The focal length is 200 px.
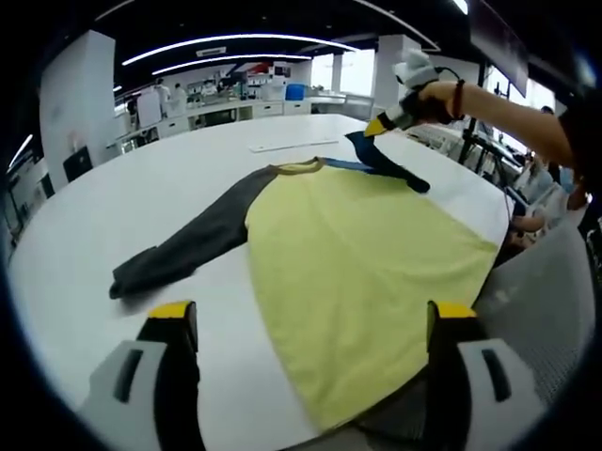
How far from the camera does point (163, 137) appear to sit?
1.66m

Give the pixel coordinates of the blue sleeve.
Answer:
(384, 160)

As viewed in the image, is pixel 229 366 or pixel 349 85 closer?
pixel 229 366

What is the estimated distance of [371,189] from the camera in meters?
0.38

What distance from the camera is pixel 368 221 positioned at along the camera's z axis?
0.973ft

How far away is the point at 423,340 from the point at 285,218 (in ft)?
0.79

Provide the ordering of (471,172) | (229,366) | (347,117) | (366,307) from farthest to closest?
1. (347,117)
2. (471,172)
3. (366,307)
4. (229,366)

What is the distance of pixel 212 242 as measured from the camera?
0.795ft

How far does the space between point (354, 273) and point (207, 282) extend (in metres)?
0.17

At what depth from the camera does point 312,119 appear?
3.224 ft

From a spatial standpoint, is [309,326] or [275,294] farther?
[275,294]

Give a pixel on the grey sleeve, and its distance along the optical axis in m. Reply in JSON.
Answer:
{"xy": [188, 246], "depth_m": 0.226}

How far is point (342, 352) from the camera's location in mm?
147

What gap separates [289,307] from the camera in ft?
0.60

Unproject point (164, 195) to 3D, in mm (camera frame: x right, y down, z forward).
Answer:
(-314, -54, 341)

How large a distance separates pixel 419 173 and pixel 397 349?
482 mm

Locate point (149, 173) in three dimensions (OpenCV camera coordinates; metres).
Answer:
(-0.484, -0.144, 0.440)

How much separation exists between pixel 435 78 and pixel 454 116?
0.243 ft

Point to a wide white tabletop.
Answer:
(112, 207)

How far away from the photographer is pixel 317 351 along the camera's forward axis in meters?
0.15
